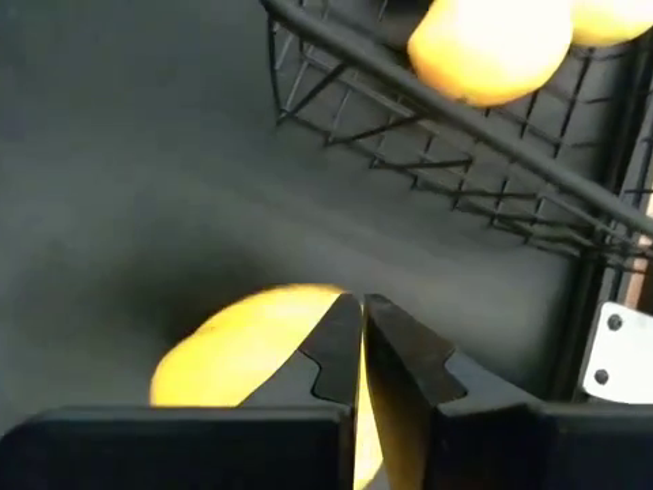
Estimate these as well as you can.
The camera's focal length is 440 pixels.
- distance camera to point 623,128 (millimetres): 258
- point 333,248 / point 339,259 distance (millimetres): 6
- depth to point 313,370 (millimetres): 68
- point 181,217 range from camera (millimetres): 200
